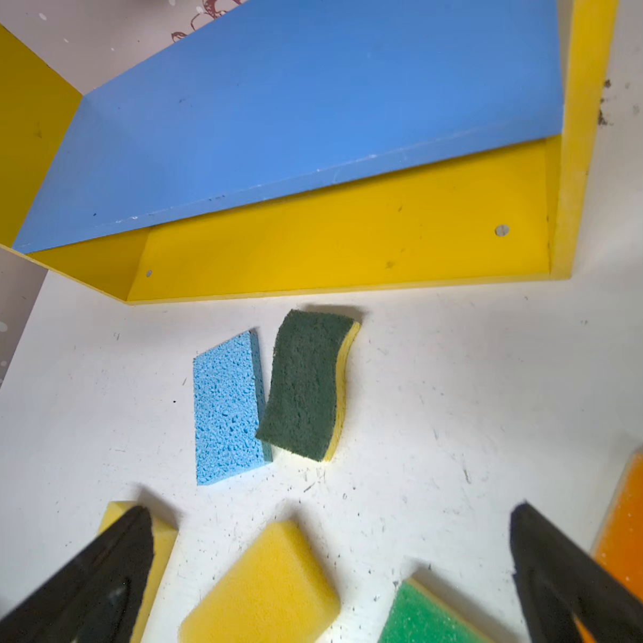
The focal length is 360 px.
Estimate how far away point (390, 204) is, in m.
0.33
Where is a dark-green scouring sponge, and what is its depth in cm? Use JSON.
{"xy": [303, 418], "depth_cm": 28.9}
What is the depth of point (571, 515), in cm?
21.0
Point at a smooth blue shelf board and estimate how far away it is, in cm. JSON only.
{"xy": [309, 95], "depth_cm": 22.5}
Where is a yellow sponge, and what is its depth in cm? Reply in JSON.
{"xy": [274, 601], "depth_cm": 24.5}
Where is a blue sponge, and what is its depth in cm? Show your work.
Pixel: (227, 369)
Edges: (219, 345), (235, 474)
Apparent span = √((235 − 219)² + (474 − 345)²) = 130 px
Physical span ≈ 11.8 cm
Depth = focal length × physical span / apparent span = 360 × 11.8 / 130 = 32.7 cm
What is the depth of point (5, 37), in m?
0.38
